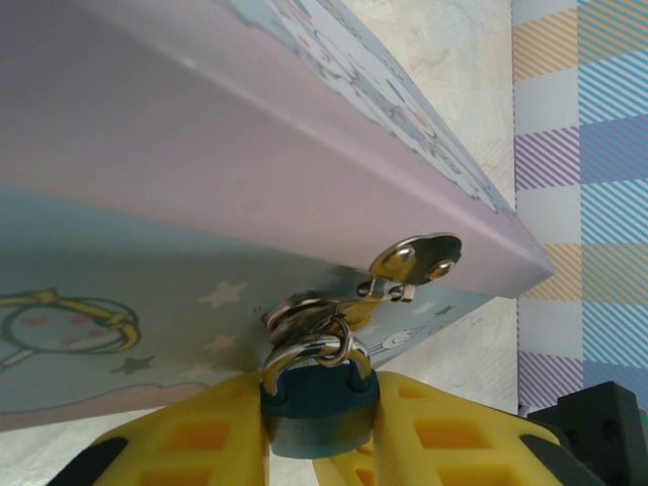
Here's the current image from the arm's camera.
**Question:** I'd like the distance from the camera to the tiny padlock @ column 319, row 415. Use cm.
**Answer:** 7.3 centimetres

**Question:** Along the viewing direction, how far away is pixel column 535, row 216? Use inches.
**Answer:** 24.7 inches

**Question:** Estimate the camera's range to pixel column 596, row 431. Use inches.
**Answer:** 5.0 inches

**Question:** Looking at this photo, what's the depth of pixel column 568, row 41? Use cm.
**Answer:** 59.2 centimetres

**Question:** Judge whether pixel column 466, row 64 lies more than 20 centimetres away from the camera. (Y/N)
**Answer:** Y

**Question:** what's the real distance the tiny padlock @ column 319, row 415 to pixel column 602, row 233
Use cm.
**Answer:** 65.0 centimetres

